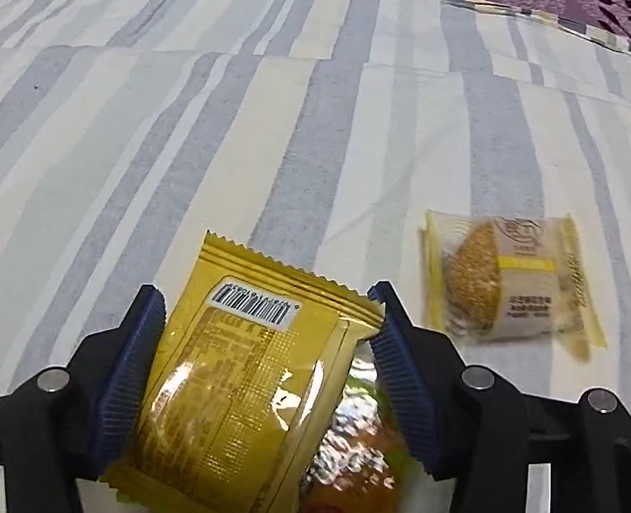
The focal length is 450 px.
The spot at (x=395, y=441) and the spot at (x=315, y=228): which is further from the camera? the spot at (x=315, y=228)
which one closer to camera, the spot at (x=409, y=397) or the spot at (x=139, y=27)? the spot at (x=409, y=397)
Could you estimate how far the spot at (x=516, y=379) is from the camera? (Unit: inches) 5.4 in
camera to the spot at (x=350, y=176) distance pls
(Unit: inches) 7.4 in
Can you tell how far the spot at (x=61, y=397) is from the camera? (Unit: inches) 2.8 in
